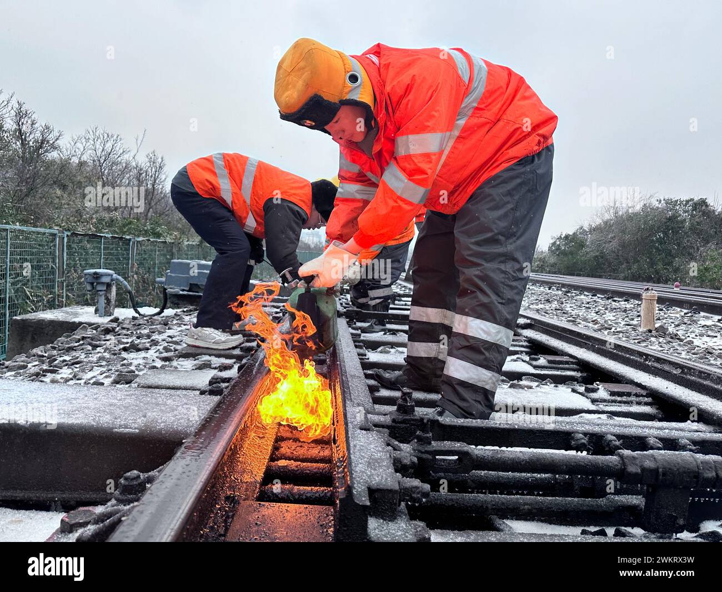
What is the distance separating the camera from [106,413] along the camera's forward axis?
1948mm

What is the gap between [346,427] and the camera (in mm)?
1538

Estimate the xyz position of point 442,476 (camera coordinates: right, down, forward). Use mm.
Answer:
(260, 572, 1513)

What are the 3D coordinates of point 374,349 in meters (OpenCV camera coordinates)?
(0.11, 0.45, 4.00)

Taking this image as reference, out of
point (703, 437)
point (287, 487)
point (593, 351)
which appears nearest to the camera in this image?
point (287, 487)

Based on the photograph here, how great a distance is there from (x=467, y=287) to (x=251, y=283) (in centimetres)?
510

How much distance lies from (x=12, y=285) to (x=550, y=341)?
7074 mm

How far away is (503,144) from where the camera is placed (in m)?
2.32

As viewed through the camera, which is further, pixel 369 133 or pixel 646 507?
pixel 369 133

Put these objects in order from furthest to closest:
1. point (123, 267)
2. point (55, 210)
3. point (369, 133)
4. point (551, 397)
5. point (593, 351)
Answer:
1. point (55, 210)
2. point (123, 267)
3. point (593, 351)
4. point (551, 397)
5. point (369, 133)

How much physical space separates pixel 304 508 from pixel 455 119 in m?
1.71

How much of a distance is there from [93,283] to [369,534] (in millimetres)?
5794

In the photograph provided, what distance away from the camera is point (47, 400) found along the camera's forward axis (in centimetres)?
205

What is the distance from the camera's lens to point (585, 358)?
11.7ft

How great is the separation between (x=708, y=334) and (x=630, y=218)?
18998 mm

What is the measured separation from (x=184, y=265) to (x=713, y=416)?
6.94 meters

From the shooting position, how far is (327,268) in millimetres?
2398

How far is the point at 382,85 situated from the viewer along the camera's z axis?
2.12 meters

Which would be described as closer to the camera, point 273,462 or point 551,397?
point 273,462

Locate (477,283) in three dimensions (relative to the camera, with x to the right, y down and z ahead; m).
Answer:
(0.55, -0.06, 2.27)

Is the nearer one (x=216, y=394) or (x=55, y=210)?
(x=216, y=394)

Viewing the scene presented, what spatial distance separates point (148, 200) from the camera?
2166 cm

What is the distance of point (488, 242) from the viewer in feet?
7.51
